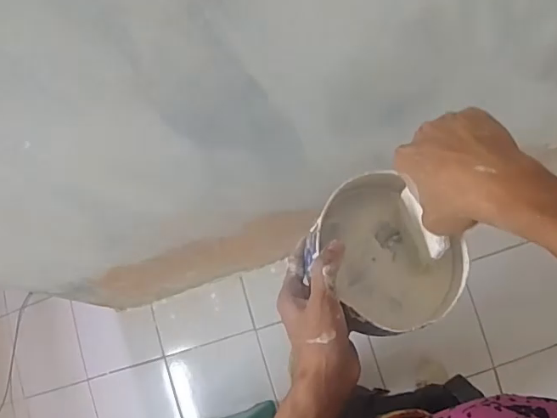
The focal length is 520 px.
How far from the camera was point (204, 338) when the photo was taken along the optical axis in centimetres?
145.6

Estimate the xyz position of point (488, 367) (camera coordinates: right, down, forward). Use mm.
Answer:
(536, 402, 1222)

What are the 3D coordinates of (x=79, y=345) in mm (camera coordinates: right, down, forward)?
(-623, 399, 1494)

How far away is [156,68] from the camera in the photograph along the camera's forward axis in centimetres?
52.6

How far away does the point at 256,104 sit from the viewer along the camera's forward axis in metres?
0.649

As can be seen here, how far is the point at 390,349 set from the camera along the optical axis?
1338 mm

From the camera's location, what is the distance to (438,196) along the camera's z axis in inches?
13.36

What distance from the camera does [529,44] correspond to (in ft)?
2.038

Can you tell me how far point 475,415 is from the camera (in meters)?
0.349

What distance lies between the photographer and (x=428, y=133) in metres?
0.366

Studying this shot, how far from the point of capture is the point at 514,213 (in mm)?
291
